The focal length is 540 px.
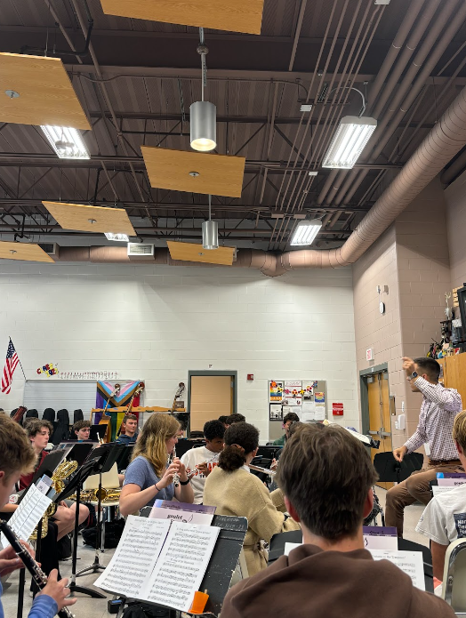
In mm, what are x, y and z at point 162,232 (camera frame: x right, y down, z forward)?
(-1564, -1694, 11920)

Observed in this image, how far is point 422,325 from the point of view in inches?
344

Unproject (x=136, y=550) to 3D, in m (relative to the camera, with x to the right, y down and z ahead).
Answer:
(-0.40, 0.99, 2.24)

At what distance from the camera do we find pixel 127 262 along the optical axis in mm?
11053

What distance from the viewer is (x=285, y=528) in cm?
313

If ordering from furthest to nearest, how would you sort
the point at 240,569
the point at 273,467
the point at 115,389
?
the point at 115,389 → the point at 273,467 → the point at 240,569

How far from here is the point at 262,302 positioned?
11.8m

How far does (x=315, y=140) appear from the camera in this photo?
26.9 feet

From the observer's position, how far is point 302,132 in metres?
8.21

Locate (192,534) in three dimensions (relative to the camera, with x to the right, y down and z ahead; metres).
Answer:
(-0.16, 0.90, 2.17)

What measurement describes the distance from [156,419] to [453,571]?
217 cm

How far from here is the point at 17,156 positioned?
8.09 m

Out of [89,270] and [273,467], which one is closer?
[273,467]

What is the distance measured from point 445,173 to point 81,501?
7395mm

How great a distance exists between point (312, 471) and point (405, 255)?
8279 millimetres

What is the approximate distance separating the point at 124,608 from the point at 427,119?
23.0 ft

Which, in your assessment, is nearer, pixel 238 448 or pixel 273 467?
pixel 238 448

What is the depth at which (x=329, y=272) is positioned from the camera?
11923mm

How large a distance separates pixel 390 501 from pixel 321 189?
642cm

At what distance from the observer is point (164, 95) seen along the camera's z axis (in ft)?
24.0

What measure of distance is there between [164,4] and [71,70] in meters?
2.85

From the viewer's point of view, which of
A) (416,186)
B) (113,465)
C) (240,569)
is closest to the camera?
(240,569)
